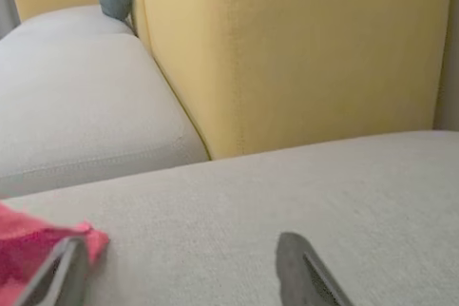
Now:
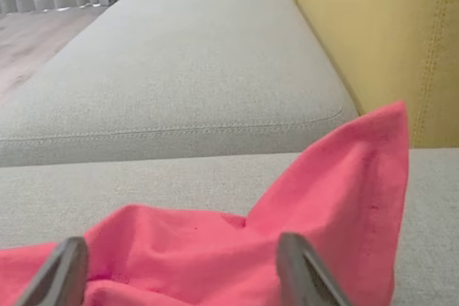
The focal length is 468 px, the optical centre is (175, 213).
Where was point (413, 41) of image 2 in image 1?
[221, 71]
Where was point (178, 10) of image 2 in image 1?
[36, 65]
